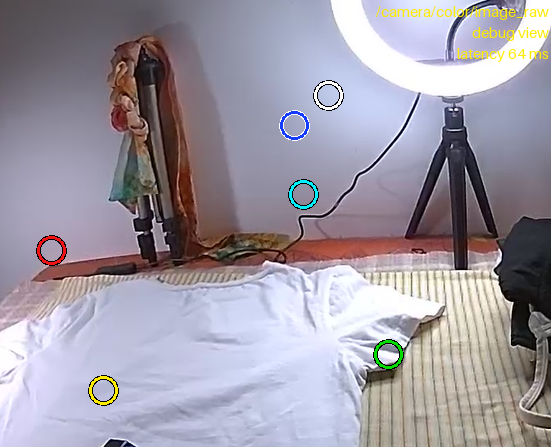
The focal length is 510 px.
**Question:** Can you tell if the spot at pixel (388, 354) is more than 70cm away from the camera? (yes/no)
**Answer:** no

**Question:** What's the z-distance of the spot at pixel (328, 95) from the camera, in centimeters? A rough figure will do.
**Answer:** Approximately 67cm.

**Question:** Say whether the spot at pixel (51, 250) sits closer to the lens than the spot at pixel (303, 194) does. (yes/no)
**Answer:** no

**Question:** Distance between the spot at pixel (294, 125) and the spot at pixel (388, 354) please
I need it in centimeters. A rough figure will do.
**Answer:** Somewhere around 37cm.

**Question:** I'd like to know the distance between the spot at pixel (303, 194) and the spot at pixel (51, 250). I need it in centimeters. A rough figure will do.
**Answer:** My estimate is 48cm.

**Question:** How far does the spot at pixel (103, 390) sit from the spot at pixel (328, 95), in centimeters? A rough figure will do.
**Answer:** Roughly 46cm in a straight line.

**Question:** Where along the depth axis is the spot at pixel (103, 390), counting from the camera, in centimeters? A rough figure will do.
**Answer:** Looks like 47cm.

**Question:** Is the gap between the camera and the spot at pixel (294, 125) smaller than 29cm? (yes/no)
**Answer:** no

